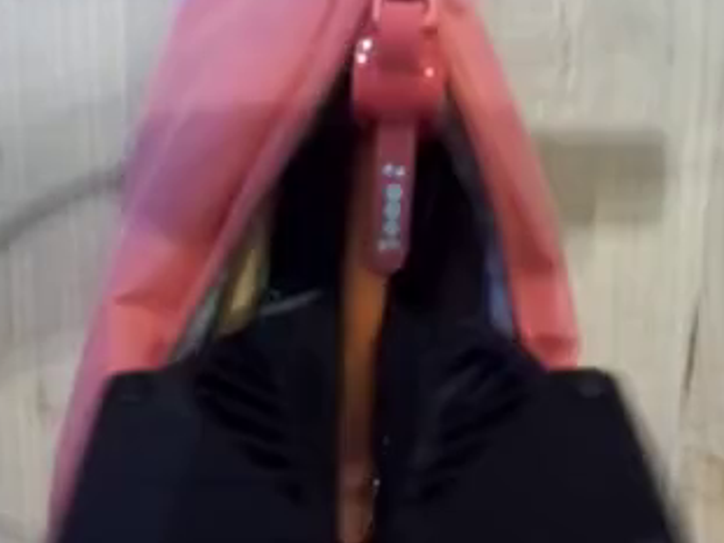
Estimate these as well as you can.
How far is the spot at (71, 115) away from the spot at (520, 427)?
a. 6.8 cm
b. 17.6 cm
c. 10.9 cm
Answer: b
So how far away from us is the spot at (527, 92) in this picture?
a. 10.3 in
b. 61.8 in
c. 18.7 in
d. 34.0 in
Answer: a
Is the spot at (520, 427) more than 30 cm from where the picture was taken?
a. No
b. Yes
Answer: a
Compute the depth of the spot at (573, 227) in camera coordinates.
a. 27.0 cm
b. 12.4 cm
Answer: a
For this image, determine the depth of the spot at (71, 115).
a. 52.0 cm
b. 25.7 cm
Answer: b
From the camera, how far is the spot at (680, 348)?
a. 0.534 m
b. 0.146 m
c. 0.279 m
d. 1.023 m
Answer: c
